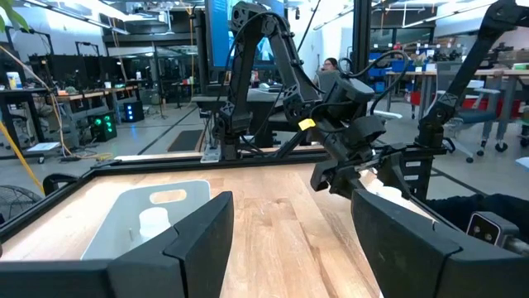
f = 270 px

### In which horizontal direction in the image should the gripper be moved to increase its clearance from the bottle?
right

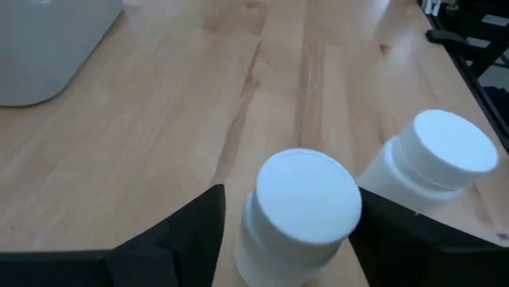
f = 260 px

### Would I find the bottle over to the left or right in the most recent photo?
right

